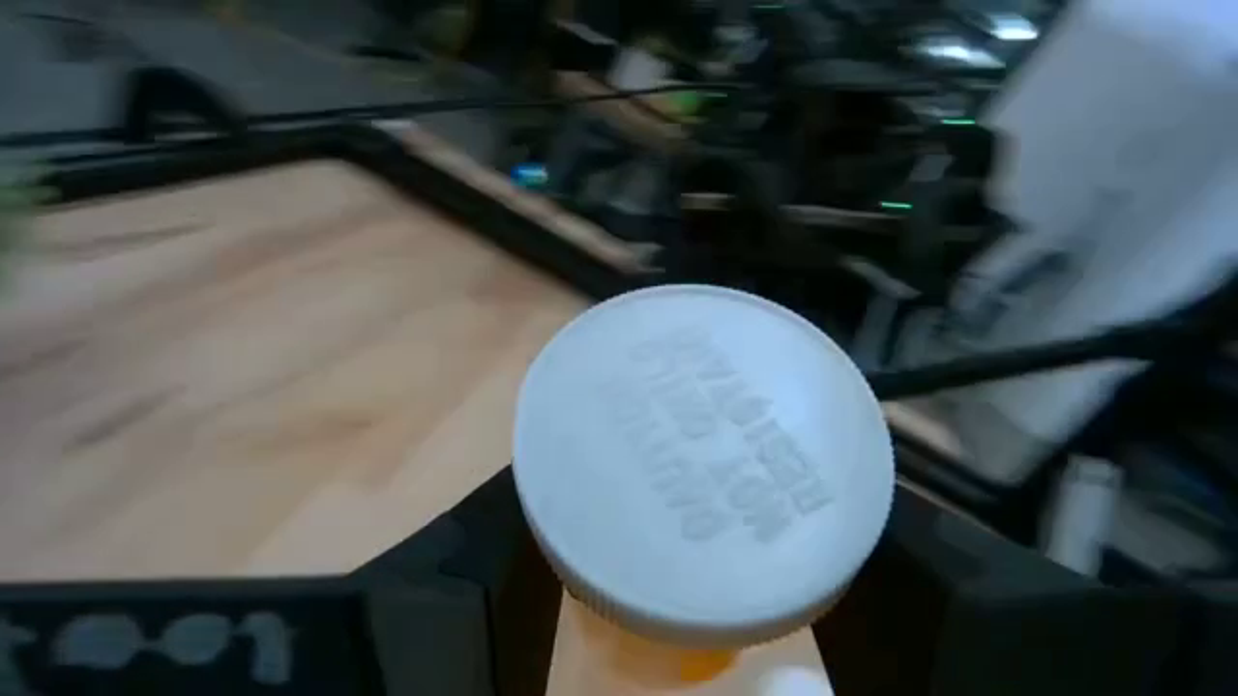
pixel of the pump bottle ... No pump bottle in view
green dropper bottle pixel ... Not visible
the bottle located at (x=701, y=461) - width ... 4.4 cm
